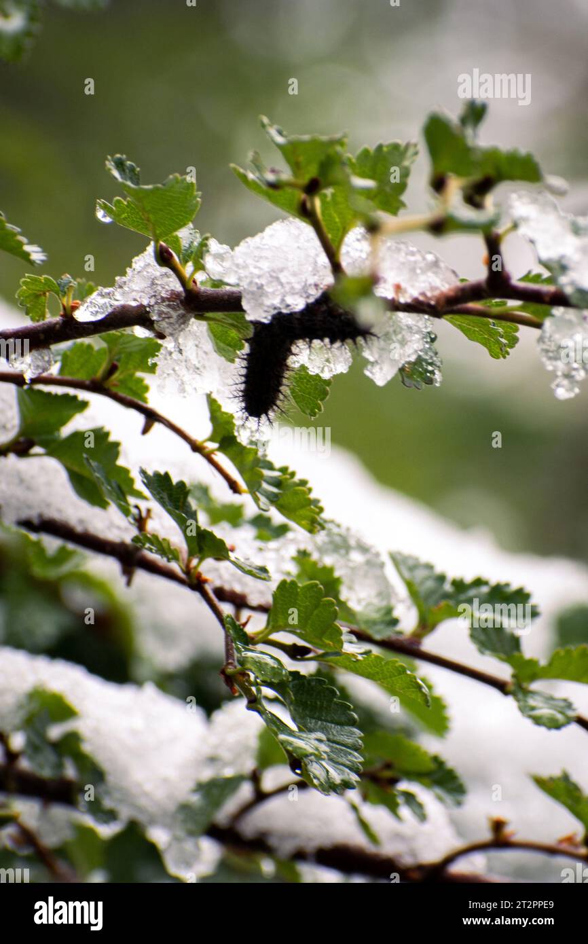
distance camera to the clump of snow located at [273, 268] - 18.6 centimetres
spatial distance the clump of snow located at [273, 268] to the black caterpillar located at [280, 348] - 1.2 centimetres
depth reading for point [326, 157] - 16.6 centimetres
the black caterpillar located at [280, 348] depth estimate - 19.1 centimetres
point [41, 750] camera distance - 28.4 centimetres
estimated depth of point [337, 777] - 18.6 centimetres
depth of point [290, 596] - 20.5 centimetres
